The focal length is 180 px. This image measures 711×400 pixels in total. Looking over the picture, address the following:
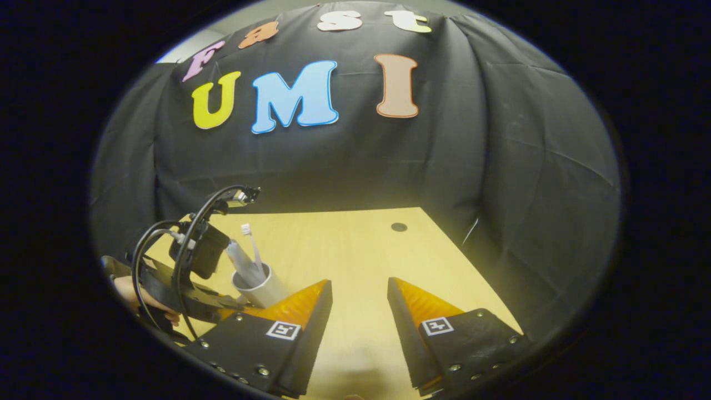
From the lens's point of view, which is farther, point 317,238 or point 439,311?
point 317,238

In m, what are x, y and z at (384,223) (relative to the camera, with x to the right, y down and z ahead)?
(0.093, 0.065, 0.566)

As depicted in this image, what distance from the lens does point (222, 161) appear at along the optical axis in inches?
22.76

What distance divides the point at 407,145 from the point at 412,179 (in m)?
0.142

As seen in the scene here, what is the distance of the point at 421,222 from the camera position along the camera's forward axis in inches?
22.21

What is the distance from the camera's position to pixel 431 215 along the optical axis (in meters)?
0.679

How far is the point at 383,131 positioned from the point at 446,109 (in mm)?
263

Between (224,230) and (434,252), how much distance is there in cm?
66.9

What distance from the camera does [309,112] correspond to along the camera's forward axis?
515 mm

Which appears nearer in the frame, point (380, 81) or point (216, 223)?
point (380, 81)

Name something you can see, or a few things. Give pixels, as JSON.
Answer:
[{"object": "toothbrush", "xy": [251, 241]}, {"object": "cup", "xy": [265, 288]}]

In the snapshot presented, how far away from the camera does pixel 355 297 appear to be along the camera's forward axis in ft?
0.918

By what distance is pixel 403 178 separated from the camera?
0.624 m

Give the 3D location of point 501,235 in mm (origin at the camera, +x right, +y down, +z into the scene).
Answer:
(498, 116, 452)

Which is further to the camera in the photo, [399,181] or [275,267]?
[399,181]

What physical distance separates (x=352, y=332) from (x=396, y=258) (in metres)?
0.227

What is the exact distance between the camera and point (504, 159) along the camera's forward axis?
1.383 feet

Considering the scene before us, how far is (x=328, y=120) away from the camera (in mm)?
526
